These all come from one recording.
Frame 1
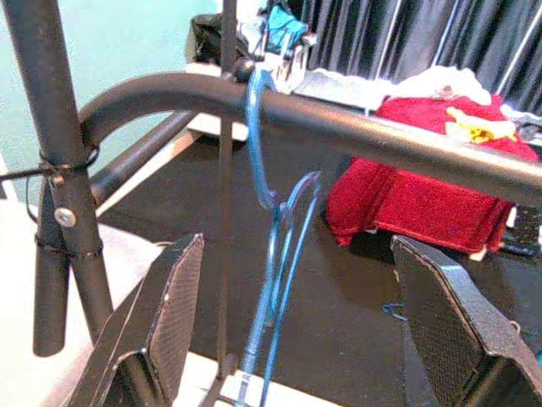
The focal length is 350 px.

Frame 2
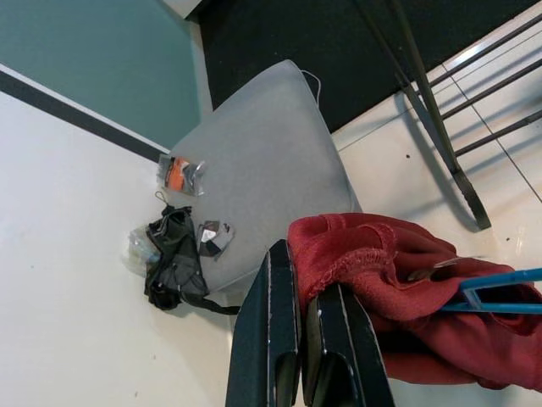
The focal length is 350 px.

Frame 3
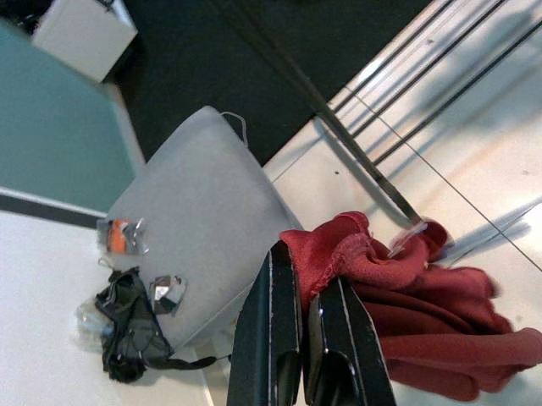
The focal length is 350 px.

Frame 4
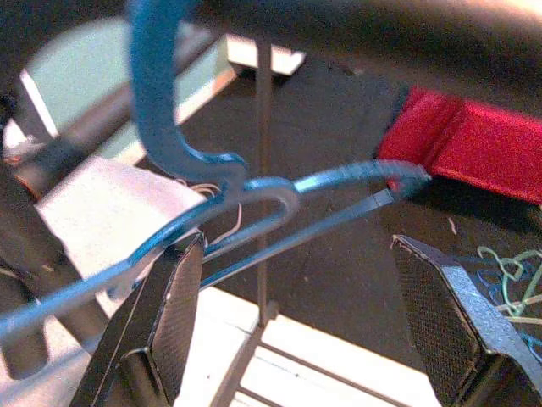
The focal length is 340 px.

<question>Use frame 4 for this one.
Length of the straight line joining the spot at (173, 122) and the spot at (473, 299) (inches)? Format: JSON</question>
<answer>{"value_in": 3.1}</answer>
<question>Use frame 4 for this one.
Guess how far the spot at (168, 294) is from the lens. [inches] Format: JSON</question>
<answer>{"value_in": 3.0}</answer>
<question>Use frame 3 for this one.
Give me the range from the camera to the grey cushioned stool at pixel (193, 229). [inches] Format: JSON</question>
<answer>{"value_in": 35.2}</answer>
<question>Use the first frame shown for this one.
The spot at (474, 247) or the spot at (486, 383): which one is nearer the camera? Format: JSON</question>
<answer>{"value": "spot at (486, 383)"}</answer>
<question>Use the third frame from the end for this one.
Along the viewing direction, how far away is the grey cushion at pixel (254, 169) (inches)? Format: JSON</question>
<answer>{"value_in": 35.6}</answer>
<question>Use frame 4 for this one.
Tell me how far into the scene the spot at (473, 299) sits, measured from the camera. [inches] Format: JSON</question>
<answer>{"value_in": 3.0}</answer>
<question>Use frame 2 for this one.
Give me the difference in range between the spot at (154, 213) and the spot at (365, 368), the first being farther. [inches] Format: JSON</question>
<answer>{"value_in": 40.8}</answer>
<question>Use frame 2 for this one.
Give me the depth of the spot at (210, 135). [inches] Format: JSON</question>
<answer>{"value_in": 41.9}</answer>
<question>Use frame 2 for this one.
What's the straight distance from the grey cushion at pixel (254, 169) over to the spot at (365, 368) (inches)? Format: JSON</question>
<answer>{"value_in": 33.5}</answer>
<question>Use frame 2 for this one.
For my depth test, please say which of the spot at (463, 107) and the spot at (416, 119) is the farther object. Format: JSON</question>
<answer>{"value": "spot at (416, 119)"}</answer>
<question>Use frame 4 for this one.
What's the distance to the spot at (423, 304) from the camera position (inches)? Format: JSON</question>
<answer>{"value_in": 3.5}</answer>
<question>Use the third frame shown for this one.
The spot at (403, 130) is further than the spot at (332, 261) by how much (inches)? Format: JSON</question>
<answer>{"value_in": 38.1}</answer>
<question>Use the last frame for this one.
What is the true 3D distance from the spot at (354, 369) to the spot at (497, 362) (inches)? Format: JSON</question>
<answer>{"value_in": 38.0}</answer>
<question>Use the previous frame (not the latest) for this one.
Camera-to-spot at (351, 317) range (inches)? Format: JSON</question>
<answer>{"value_in": 3.0}</answer>
